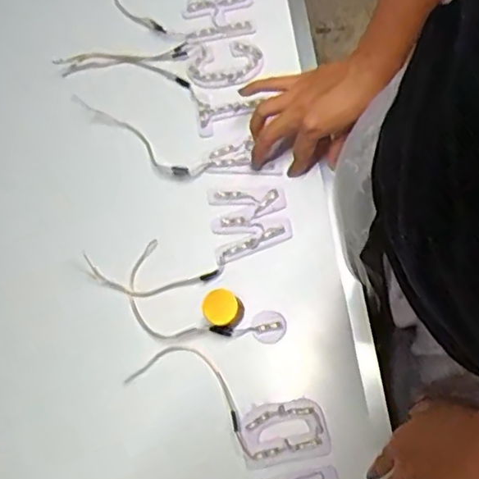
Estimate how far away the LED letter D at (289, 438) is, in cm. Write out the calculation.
Opposite edges: (238, 441), (327, 425)
Real size ≈ 8.6 cm
Apparent size = √((327 − 238)² + (441 − 425)²) = 90 px
Focal length ≈ 570 px
Distance from the camera = focal length × real size / apparent size = 570 × 8.6 / 90 = 54.5 cm
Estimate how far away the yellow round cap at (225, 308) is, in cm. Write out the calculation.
Opposite edges: (201, 308), (244, 308)
Real size ≈ 4.2 cm
Apparent size = 244 − 201 = 43 px
Distance from the camera = focal length × real size / apparent size = 570 × 4.2 / 43 = 55.7 cm
